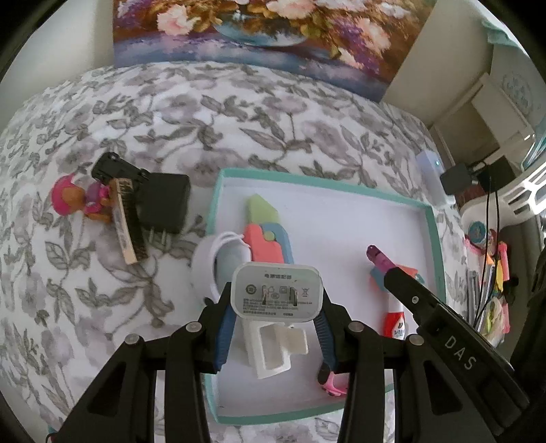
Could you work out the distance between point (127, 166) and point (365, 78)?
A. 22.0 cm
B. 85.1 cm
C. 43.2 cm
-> C
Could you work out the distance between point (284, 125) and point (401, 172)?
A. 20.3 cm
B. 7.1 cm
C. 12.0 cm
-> A
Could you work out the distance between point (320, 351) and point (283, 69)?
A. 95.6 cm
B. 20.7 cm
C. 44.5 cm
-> C
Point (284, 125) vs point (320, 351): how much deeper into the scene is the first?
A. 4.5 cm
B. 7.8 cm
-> B
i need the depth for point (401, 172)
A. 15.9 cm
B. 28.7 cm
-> B
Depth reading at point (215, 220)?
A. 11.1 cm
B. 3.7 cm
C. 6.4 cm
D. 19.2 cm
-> D
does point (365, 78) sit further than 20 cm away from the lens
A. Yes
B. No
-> A
